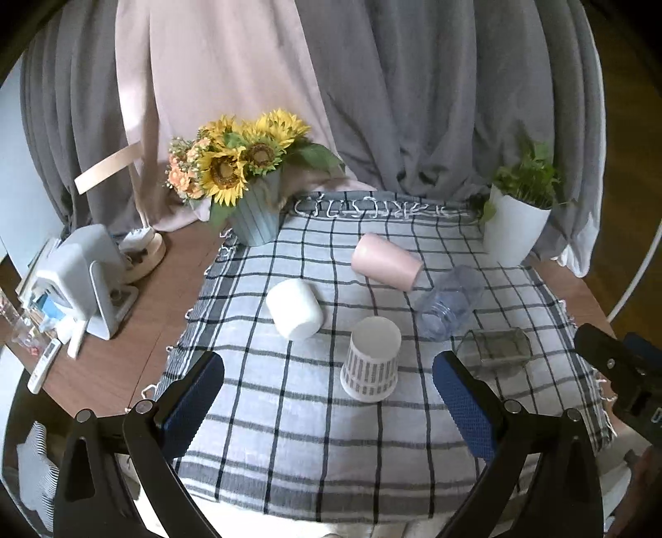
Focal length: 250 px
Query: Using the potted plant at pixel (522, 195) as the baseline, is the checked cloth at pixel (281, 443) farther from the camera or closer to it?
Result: Closer.
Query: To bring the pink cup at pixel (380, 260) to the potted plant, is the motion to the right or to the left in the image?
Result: Right.
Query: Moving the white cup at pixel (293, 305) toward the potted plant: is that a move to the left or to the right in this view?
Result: Right.
